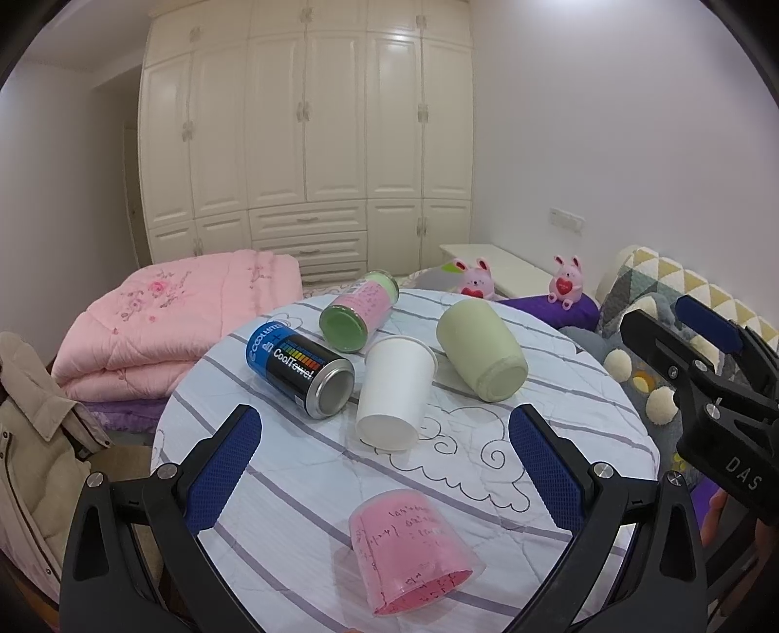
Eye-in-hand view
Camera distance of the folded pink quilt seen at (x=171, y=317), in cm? 75.9 cm
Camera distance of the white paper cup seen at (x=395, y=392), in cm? 23.4 cm
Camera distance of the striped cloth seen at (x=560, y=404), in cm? 27.6 cm
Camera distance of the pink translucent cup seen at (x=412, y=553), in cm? 11.3 cm
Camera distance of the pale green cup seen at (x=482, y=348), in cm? 28.3 cm
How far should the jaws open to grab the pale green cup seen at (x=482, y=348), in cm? 7.1 cm
